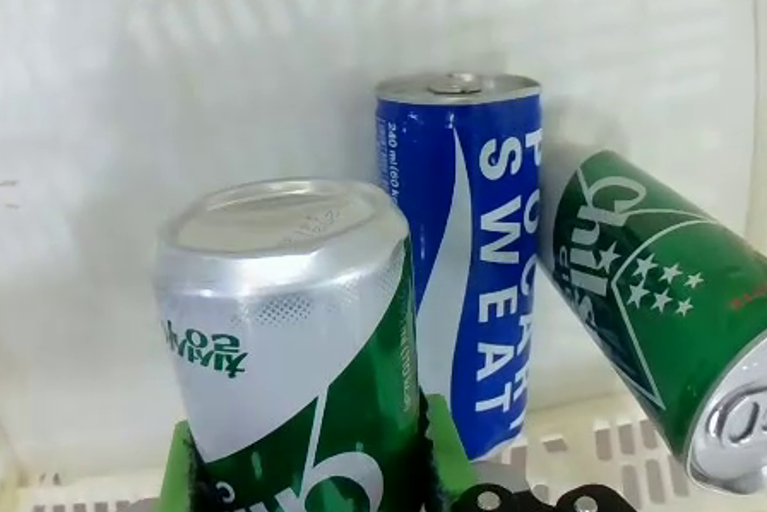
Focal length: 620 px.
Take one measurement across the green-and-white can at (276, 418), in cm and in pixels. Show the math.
Actual span: about 4.7 cm
Edge pixels: (191, 424), (418, 409)
Apparent span = sqrt((418 - 191)^2 + (424 - 409)^2) = 227 px
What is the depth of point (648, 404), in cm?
13.6
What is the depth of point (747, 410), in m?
0.114
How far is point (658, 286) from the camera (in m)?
0.142
